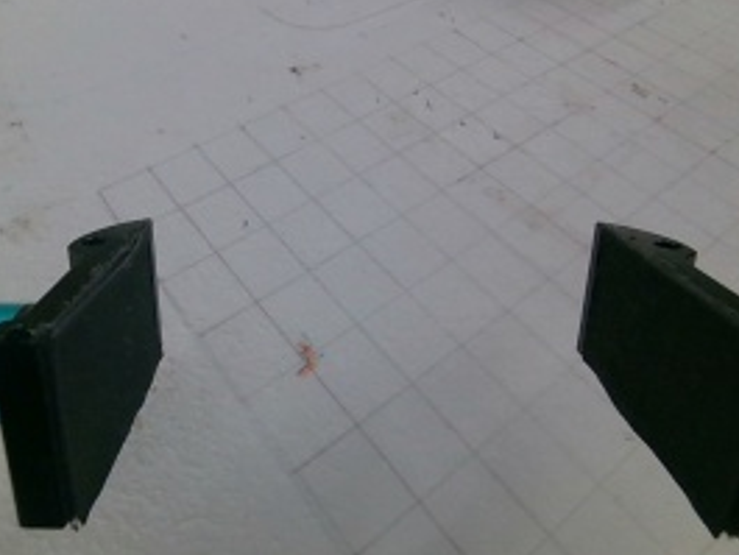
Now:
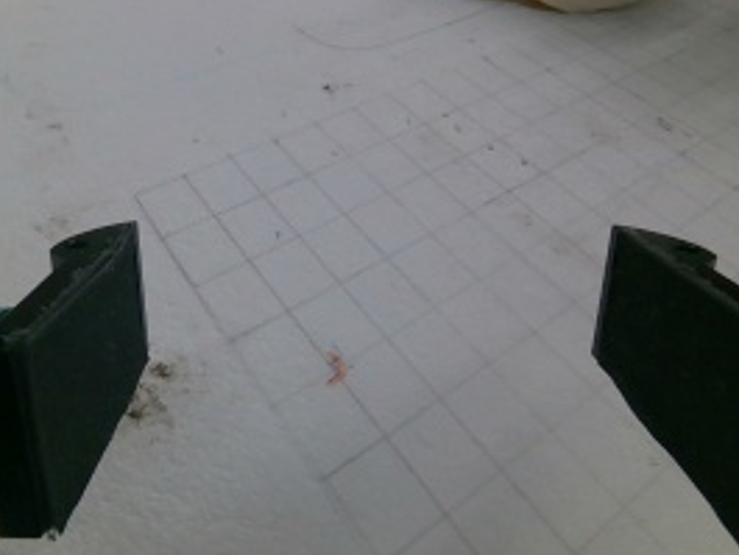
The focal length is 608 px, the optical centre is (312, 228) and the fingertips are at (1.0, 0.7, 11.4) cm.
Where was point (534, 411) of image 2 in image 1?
[508, 391]
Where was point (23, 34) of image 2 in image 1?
out of view
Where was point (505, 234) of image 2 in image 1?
[478, 211]
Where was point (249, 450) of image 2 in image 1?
[219, 446]
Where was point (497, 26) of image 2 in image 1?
out of view
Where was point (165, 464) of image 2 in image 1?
[134, 465]
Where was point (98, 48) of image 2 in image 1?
[59, 41]
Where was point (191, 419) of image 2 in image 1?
[159, 418]
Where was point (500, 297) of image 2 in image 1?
[473, 276]
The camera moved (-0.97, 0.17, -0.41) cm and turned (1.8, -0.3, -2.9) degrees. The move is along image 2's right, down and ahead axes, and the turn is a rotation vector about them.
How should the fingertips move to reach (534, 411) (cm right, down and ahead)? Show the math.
In image 1: (508, 391)
Lens distortion: small
Without the rotation = (508, 391) rotated by (-1.8, 0.3, 2.9) degrees = (504, 422)
Shift in x = 504 - 534 = -30 px
Pixels from centre = 504 - 312 = 192 px
Depth = (focal length * move right - pixels from centre * move ahead) / shift = (608 * (-0.97) - 192 * (-0.41)) / (-30) = (-589.76 - (-78.72)) / (-30) = -511.04 / (-30) = 17.0 cm
Right of the camera = (x - centre x) * depth / focal length = (534 - 312) * 17.0 / 608 = 6.2 cm
Down from the camera = (y - centre y) * depth / focal length = (411 - 228) * 17.0 / 608 = 5.1 cm
From the fingertips = (right, down, depth) - fingertips = (6.2, 5.1, 17.0) - (1.0, 0.7, 11.4) = (5.2, 4.4, 5.6) cm
Would closing now pinch that exact spot? no
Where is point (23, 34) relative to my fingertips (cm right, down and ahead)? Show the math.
In image 1: out of view, so can't triangulate
Estimated depth ≈ 28.7 cm
Right of the camera ≈ -13.8 cm
Down from the camera ≈ -9.3 cm
From the fingertips = (right, down, depth) - fingertips = (-13.8, -9.3, 28.7) - (1.0, 0.7, 11.4) = (-14.8, -10.0, 17.3) cm
Would closing now pinch that exact spot? no
